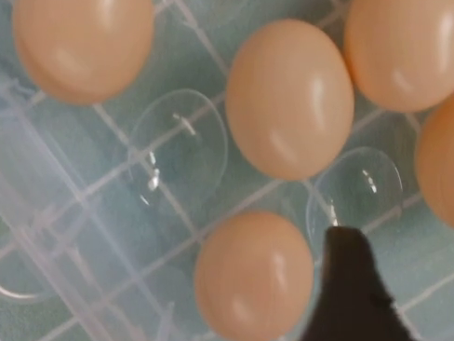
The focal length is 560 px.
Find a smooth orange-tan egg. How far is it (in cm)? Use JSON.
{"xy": [253, 270], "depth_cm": 20.0}
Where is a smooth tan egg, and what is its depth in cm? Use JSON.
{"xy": [84, 8], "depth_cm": 17.3}
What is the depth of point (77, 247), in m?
0.24
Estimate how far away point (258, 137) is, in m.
0.18
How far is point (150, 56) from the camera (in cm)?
22.0
